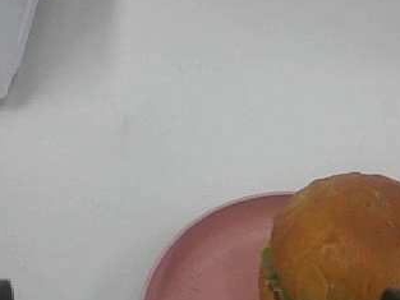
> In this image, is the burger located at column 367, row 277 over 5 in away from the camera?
Yes.
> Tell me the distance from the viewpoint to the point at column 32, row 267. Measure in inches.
16.6 in.
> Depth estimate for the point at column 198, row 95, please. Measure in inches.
21.6 in.
